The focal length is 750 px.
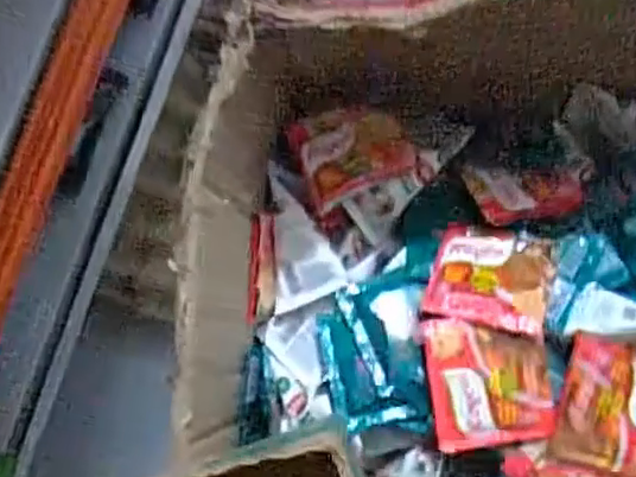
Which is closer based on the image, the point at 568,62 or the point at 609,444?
the point at 609,444

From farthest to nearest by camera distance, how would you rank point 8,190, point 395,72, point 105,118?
point 105,118 > point 395,72 > point 8,190

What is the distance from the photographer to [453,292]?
48.4cm

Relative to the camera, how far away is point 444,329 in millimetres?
470

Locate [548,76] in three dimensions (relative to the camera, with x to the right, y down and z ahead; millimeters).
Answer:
(166, -117, 528)

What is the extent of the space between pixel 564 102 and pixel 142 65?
1.068 feet

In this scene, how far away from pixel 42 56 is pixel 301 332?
240 mm

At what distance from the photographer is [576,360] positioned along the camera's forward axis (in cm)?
46.6

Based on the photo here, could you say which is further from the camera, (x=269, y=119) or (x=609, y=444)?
(x=269, y=119)

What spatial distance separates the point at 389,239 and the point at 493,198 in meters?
0.08

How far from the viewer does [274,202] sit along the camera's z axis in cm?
52.5

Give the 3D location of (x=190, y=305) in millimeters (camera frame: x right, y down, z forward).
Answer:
(-64, 34, 382)

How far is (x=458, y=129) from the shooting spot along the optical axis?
513 millimetres

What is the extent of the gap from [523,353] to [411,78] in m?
0.20

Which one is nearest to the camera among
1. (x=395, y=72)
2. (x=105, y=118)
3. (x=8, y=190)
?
(x=8, y=190)

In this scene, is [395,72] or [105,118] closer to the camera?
[395,72]

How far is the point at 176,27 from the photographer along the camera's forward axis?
62.5 centimetres

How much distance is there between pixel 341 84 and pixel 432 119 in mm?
67

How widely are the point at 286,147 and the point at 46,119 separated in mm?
155

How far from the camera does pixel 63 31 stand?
0.46 meters

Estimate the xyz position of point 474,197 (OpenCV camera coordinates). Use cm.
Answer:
(10.7, -2.8, 50.7)

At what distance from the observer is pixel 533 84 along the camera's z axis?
1.739 ft

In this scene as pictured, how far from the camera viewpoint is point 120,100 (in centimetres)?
58.4
